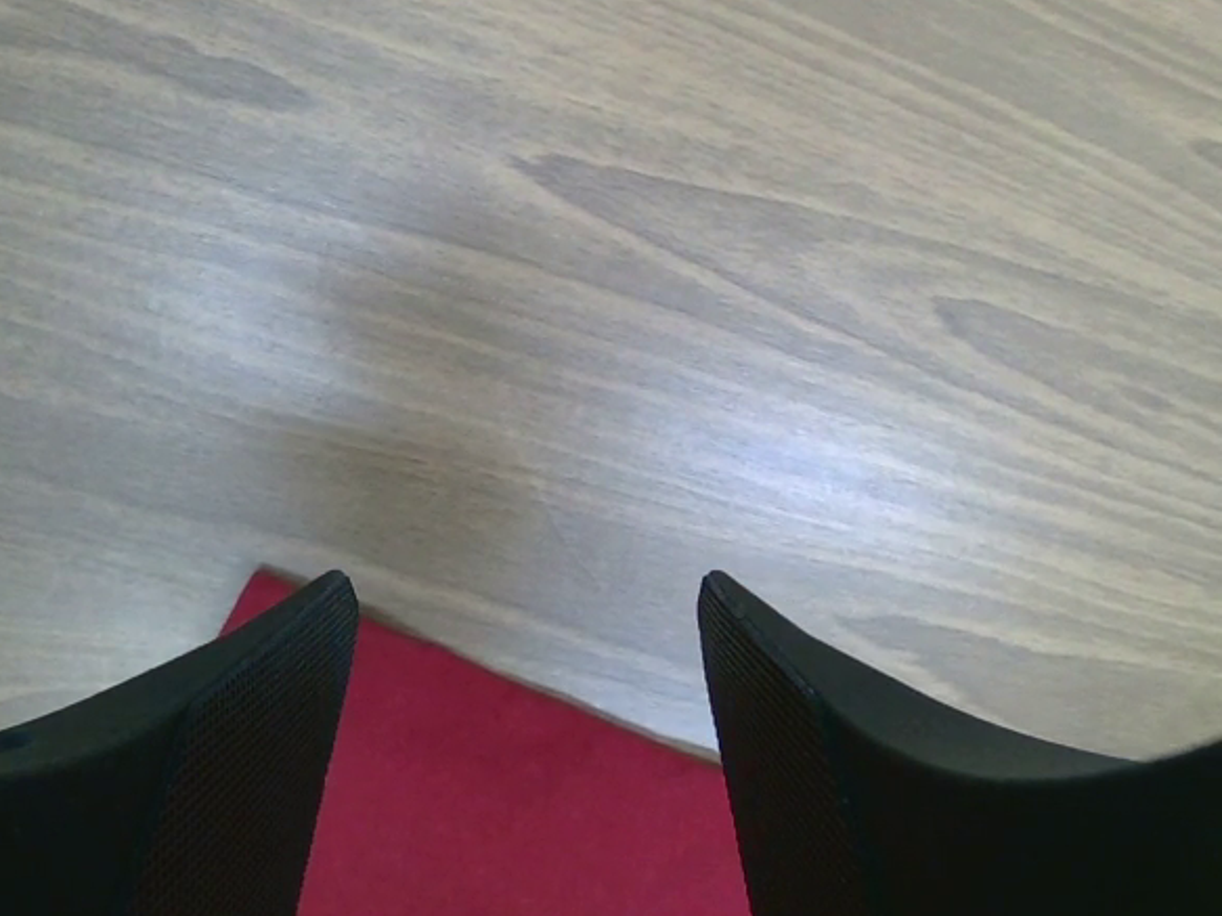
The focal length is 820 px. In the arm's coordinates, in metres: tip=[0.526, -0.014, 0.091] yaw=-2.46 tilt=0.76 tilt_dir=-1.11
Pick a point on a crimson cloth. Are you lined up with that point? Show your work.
Crimson cloth: pixel (506, 837)
Going straight down, the gripper lands at: (480, 522)
Gap right in the image: about 0.006 m
Gap up in the image: about -0.091 m
Image right, in the arm's axes = (cos(yaw), sin(yaw)) = (cos(-2.46), sin(-2.46)) = (-0.777, -0.630)
Image up, in the arm's axes = (-sin(yaw), cos(yaw)) = (0.630, -0.777)
Move = gap right * image right + gap up * image up = 0.006 * (-0.777, -0.630) + (-0.091) * (0.630, -0.777) = (-0.062, 0.067) m
Target = tip + move = (0.526, -0.014) + (-0.062, 0.067) = (0.464, 0.053) m
Distance to move = sqrt((-0.062)^2 + 0.067^2) = 0.091 m
Lined up (within 0.02 m)? 0.091 >= 0.02, so no
